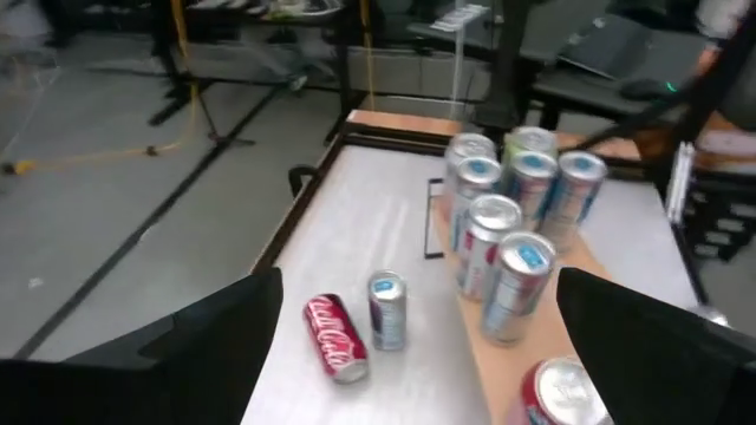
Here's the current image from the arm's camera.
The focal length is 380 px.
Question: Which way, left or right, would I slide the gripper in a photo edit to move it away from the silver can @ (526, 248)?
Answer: left

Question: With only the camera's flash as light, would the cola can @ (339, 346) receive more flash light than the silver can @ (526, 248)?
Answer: no

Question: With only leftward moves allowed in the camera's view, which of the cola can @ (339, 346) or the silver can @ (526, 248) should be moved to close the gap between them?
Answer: the silver can

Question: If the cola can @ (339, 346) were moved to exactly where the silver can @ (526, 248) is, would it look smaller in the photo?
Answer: no

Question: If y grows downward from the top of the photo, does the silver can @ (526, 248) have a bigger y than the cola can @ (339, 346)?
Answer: no

